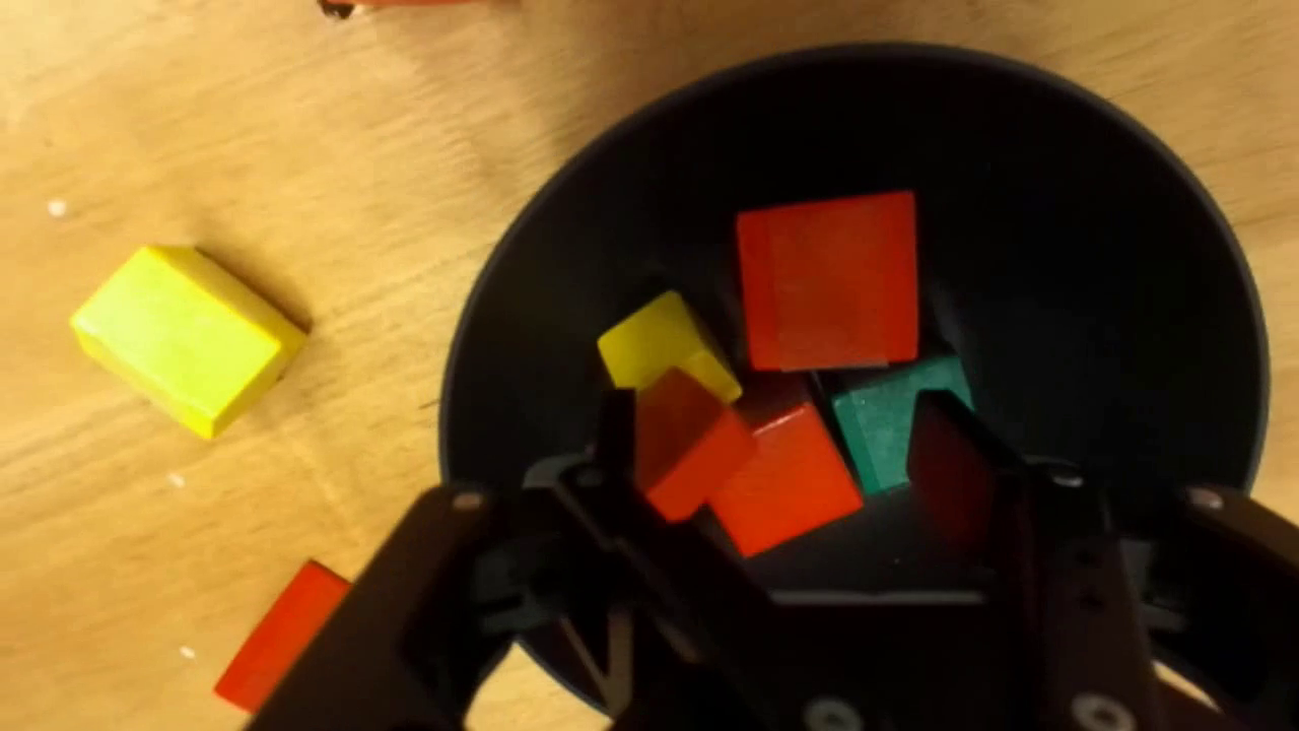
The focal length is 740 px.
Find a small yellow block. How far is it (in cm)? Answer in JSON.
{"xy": [178, 328], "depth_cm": 18.7}
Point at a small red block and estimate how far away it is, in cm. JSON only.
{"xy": [696, 445], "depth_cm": 17.1}
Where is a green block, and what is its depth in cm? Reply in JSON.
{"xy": [877, 402], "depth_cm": 19.2}
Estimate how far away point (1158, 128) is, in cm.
19.0
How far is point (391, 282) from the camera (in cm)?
21.4
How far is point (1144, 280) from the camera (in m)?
0.16
